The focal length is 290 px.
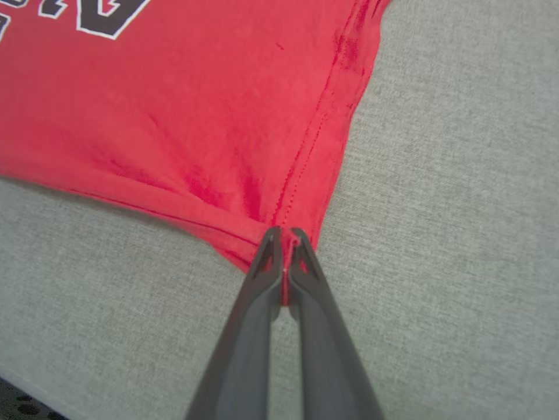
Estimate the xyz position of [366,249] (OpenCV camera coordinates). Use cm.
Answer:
(4.0, 1.8, 13.3)

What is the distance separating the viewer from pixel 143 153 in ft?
0.480

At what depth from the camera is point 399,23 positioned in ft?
0.556

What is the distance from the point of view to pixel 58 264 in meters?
0.143

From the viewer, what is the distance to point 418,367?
120 millimetres

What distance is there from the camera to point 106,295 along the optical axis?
0.452 ft

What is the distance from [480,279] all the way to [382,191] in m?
0.057

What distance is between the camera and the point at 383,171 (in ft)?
0.466

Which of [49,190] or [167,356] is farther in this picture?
[49,190]

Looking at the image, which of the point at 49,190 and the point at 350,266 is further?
the point at 49,190

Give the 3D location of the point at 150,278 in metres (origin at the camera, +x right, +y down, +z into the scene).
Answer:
(-0.062, 0.033, 0.137)

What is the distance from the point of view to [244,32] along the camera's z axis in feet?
0.542

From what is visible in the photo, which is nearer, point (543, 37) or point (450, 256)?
point (450, 256)

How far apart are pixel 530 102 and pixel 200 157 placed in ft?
0.581

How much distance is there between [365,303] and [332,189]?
5.4 centimetres

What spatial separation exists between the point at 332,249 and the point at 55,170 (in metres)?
0.150

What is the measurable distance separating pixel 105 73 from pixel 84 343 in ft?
0.483

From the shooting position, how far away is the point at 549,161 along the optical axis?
0.140 meters

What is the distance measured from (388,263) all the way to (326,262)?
28mm

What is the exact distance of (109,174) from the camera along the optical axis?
14.4 centimetres

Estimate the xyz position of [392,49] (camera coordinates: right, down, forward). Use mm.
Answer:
(64, -92, 163)
